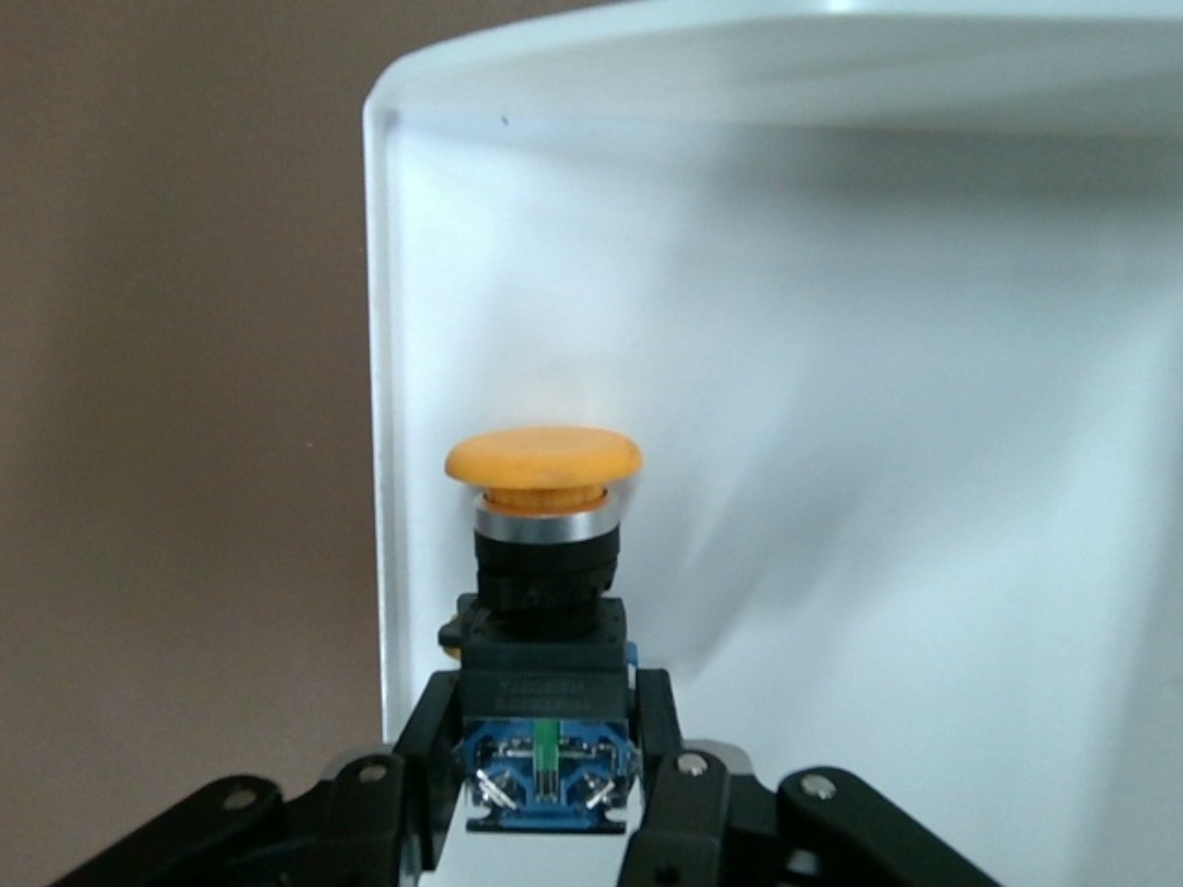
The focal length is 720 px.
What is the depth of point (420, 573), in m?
0.166
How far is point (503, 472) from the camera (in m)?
0.132
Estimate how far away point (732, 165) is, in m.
0.149
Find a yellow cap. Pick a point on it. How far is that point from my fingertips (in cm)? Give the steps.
Where the fingertips would meet: pixel (548, 706), depth ~ 16.4 cm
Yellow cap: pixel (548, 470), depth ~ 13.1 cm
Ahead = object depth - fingertip depth = 13.1 - 16.4 = -3.3 cm
Right of the fingertips ~ 0.2 cm
Down from the fingertips ~ -5.5 cm
Straight-line distance = sqrt(ahead**2 + right**2 + down**2) = sqrt((-3.3)**2 + 0.2**2 + (-5.5)**2) = 6.4 cm
